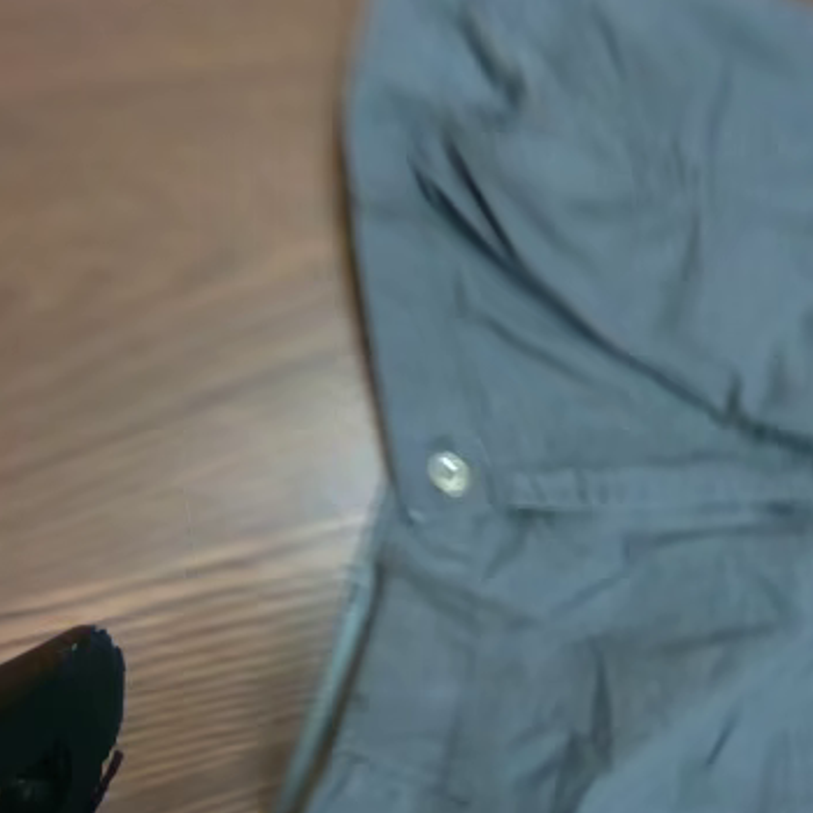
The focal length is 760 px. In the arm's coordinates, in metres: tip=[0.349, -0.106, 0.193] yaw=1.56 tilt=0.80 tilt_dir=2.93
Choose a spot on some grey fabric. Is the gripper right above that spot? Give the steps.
Grey fabric: pixel (793, 310)
Where the gripper would land: (367, 658)
Gap right in the image: about 0.194 m
Gap up in the image: about 0.162 m
Image right, in the arm's axes = (cos(yaw), sin(yaw)) = (cos(1.56), sin(1.56)) = (0.011, 1.000)
Image up, in the arm's axes = (-sin(yaw), cos(yaw)) = (-1.000, 0.011)
Move = gap right * image right + gap up * image up = 0.194 * (0.011, 1.000) + 0.162 * (-1.000, 0.011) = (-0.160, 0.196) m
Target = tip + move = (0.349, -0.106) + (-0.160, 0.196) = (0.189, 0.090) m
Length of the move = sqrt((-0.160)^2 + 0.196^2) = 0.253 m
Lined up (within 0.02 m)? 0.253 >= 0.02, so no
